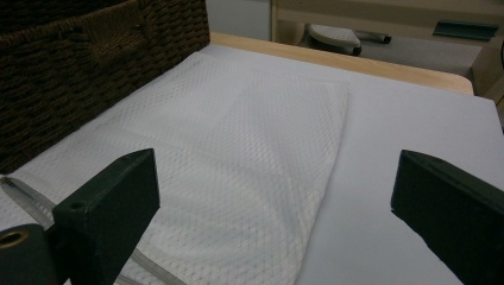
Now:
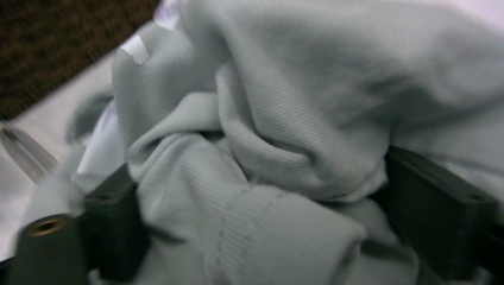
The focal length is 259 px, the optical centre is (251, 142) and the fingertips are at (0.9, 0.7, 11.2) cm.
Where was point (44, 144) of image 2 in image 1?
[35, 187]
